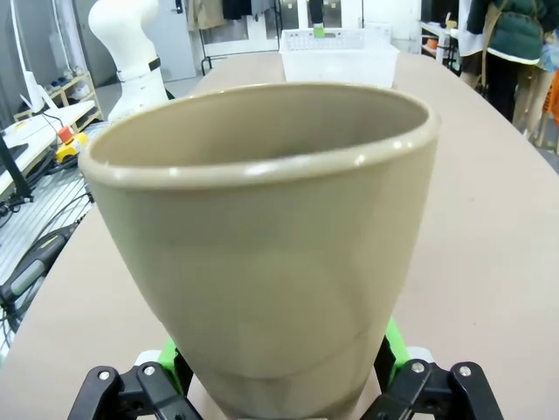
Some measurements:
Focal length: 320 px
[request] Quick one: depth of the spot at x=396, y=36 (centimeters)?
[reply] From the viewpoint of this photo, the spot at x=396, y=36 is 318.6 cm away.
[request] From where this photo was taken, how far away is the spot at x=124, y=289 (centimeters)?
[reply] The spot at x=124, y=289 lies at roughly 23.7 cm from the camera.
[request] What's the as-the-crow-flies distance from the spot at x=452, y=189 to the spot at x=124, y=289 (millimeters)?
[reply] As the crow flies, the spot at x=452, y=189 to the spot at x=124, y=289 is 326 mm.
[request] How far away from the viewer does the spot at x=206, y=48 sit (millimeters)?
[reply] The z-distance from the camera to the spot at x=206, y=48 is 3410 mm.
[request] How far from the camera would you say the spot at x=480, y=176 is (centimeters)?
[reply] The spot at x=480, y=176 has a depth from the camera of 31.2 cm.
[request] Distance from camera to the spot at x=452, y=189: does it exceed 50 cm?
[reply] no
